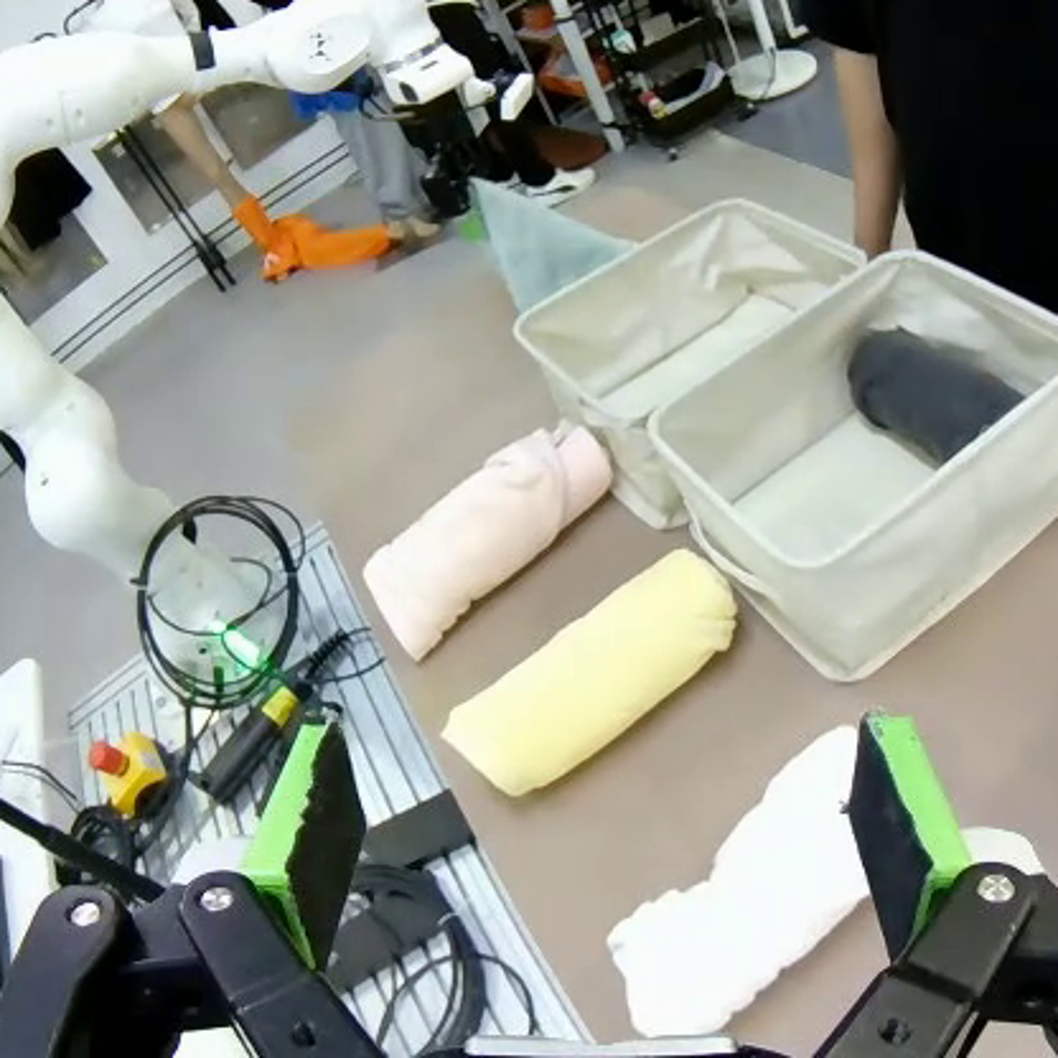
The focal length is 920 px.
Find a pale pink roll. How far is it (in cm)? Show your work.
Position in the image: (502, 517)
Opposite edges: (452, 490), (521, 568)
Span in the image = √((521 - 452)² + (568 - 490)²) = 104 px
Physical span ≈ 9.2 cm
Depth = focal length · physical span / span in the image = 920 · 9.2 / 104 = 81.4 cm
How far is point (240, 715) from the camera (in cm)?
100.8
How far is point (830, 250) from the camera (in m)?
0.836
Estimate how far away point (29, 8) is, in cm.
319.6
